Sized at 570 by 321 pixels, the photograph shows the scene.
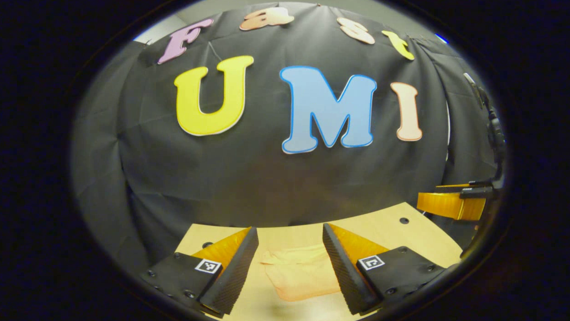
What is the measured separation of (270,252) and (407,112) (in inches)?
34.94

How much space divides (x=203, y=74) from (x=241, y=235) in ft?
2.033

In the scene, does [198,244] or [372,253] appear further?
[198,244]

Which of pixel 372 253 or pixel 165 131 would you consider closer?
pixel 372 253

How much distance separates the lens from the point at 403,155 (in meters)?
0.537

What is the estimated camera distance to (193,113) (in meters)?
0.454

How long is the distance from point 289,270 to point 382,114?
2.436 feet

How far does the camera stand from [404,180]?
1.887 feet

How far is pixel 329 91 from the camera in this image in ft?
1.465

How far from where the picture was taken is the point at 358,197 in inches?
23.04

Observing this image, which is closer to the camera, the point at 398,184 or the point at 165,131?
the point at 165,131

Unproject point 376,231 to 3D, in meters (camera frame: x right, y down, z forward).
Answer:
(0.386, 0.339, 0.464)

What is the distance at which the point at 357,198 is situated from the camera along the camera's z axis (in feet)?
1.924

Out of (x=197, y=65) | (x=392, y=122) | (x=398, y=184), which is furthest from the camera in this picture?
(x=398, y=184)

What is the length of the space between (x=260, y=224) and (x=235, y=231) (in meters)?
0.117

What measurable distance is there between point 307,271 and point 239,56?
878 mm

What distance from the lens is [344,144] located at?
50.8cm

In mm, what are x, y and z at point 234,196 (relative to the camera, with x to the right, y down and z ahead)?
(-198, 158, 534)

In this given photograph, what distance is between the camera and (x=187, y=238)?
441mm

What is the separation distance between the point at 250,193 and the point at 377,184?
0.559m

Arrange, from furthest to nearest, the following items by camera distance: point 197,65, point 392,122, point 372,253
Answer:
1. point 392,122
2. point 197,65
3. point 372,253

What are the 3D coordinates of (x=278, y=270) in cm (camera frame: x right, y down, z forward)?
(-2.3, 39.3, 33.5)

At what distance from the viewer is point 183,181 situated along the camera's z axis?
50.6 cm
